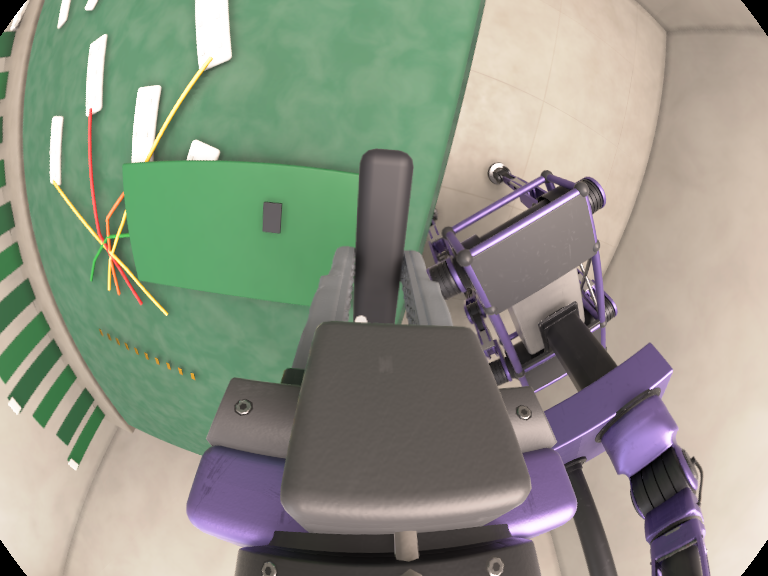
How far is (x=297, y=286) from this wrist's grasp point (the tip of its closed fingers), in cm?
20.4

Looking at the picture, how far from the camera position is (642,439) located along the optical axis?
0.25 m

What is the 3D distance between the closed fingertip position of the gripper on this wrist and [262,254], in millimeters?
206

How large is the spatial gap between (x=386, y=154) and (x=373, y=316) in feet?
0.32

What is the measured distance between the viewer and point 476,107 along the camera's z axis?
86.5 cm

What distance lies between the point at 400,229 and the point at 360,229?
0.070ft

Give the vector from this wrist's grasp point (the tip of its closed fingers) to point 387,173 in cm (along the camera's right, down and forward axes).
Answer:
(0.5, -4.0, -3.9)

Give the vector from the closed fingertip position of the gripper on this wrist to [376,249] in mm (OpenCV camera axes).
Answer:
(-1, -4, -19)

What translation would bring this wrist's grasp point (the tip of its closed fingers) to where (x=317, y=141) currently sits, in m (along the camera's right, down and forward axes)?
(-0.068, -0.141, 0.095)

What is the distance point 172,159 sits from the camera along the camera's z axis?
252 mm

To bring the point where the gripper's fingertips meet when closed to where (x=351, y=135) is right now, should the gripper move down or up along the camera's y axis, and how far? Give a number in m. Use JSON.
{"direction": "up", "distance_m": 0.145}

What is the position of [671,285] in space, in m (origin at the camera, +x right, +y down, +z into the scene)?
(1.349, -0.012, 0.793)

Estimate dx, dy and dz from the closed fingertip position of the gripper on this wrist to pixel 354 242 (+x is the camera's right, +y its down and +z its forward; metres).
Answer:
(-0.031, -0.036, 0.150)

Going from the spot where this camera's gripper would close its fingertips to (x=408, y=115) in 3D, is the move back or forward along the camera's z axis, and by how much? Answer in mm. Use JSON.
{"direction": "forward", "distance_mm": 84}

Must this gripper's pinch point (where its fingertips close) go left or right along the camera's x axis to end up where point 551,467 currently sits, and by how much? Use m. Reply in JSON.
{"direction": "right", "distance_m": 0.040}

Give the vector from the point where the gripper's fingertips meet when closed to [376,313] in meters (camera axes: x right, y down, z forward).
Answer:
(-0.001, 0.032, 0.003)

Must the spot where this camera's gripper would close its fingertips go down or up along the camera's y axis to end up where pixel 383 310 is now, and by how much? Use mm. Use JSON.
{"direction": "down", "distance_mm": 30}

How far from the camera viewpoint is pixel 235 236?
0.973ft

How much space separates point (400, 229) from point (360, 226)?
0.02 m

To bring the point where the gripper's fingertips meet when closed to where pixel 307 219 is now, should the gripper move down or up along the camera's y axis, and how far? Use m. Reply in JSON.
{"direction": "up", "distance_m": 0.060}
